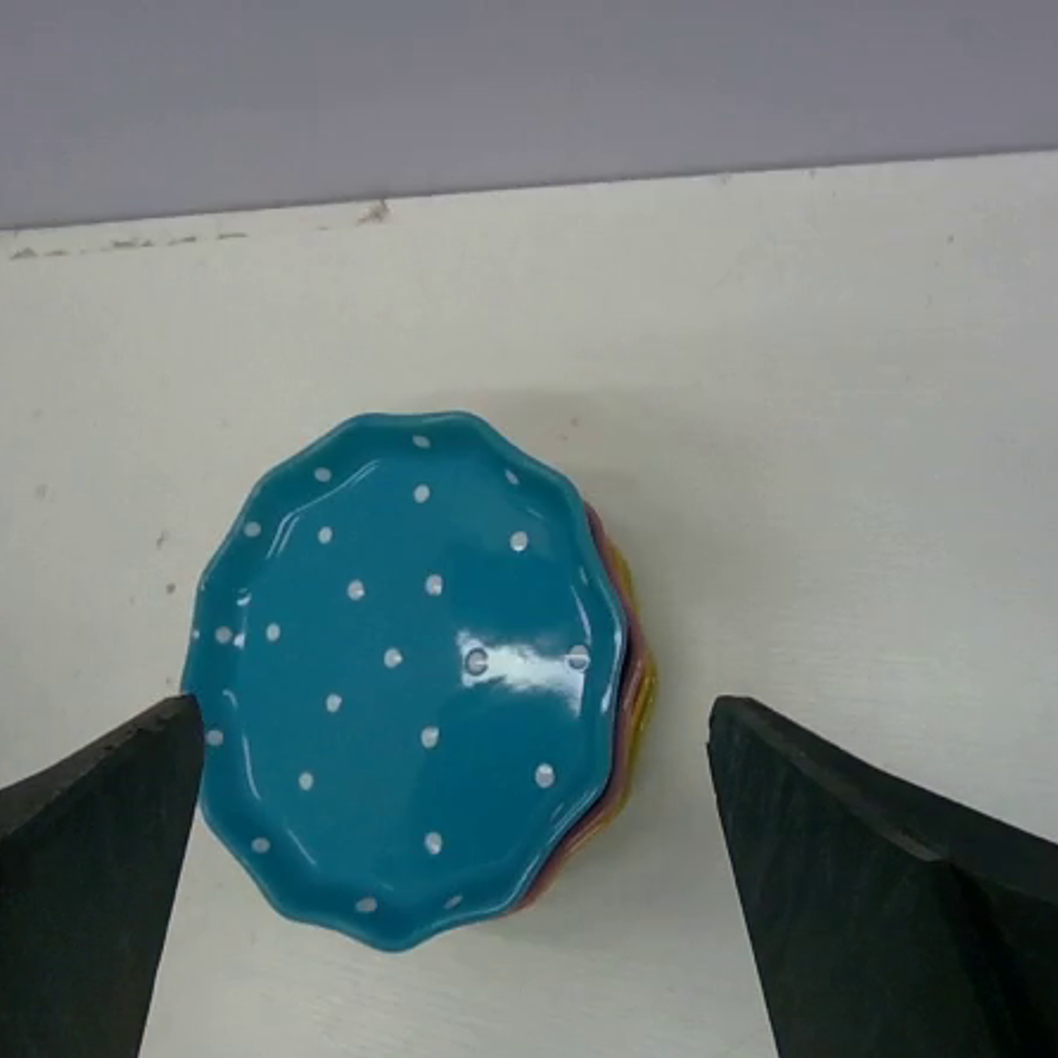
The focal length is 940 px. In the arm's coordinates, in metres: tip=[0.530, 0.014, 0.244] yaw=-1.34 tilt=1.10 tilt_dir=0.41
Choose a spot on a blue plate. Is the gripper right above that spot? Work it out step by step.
Blue plate: pixel (406, 658)
Where the gripper would land: (628, 756)
Error right in the image ≈ -0.081 m
Error up in the image ≈ 0.036 m
Image right, in the arm's axes = (cos(yaw), sin(yaw)) = (cos(-1.34), sin(-1.34)) = (0.229, -0.973)
Image up, in the arm's axes = (-sin(yaw), cos(yaw)) = (0.973, 0.229)
Move = error right × image right + error up × image up = -0.081 × (0.229, -0.973) + 0.036 × (0.973, 0.229) = (0.016, 0.087) m
New position = tip + move = (0.530, 0.014) + (0.016, 0.087) = (0.546, 0.101) m
Distance to move = √(0.016² + 0.087²) = 0.088 m
Lined up (within 0.02 m)? 0.088 ≥ 0.02, so no
